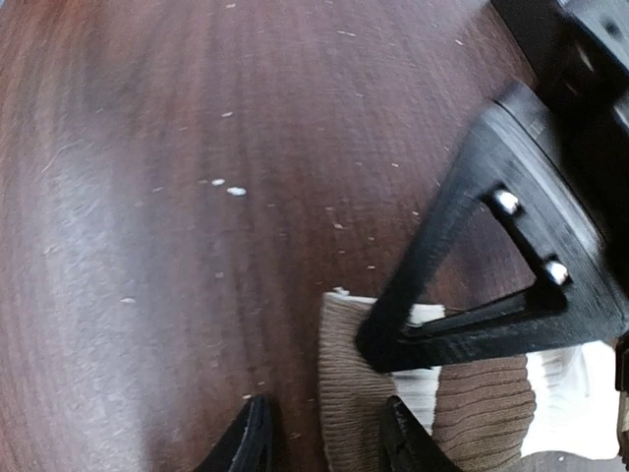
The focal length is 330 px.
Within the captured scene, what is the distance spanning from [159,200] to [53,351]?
6.2 cm

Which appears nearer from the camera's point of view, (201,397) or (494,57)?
(201,397)

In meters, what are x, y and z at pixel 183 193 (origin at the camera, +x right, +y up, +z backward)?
(-0.046, 0.014, -0.105)

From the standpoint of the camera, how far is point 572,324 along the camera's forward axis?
0.203 ft

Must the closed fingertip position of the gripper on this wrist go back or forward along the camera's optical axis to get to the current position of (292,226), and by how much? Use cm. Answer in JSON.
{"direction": "forward", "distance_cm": 2.3}

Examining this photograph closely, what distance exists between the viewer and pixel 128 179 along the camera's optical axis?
0.10 m

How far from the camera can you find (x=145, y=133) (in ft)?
0.35

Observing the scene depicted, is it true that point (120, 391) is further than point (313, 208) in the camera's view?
No

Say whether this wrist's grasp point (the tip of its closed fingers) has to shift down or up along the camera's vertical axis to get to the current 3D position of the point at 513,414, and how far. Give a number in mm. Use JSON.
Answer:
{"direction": "down", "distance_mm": 28}

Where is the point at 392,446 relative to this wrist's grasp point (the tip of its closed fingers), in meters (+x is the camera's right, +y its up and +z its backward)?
(0.017, 0.000, 0.020)

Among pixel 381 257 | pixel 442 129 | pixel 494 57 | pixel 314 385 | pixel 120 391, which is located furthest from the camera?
pixel 494 57

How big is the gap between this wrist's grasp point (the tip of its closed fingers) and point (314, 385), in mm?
12

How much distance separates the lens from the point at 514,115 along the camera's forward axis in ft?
0.20

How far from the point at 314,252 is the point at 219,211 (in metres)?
0.04

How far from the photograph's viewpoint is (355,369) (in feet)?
0.35

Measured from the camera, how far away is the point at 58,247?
8.6 centimetres

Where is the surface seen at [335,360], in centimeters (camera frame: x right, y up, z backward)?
(0.5, -4.2, -10.6)

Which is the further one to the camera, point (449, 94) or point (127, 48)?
point (449, 94)

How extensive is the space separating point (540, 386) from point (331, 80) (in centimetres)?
18.0

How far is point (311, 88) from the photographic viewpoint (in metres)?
0.14

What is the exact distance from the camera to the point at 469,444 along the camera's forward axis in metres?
0.11

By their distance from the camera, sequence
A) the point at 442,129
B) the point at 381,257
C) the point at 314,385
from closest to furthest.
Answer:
the point at 314,385
the point at 381,257
the point at 442,129

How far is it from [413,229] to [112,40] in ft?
0.51

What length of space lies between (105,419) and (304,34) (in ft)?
0.58

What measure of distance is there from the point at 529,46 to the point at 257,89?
0.27 metres

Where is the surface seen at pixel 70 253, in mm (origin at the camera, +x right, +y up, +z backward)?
(-80, -6, -87)

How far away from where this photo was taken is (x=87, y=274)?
0.287 ft
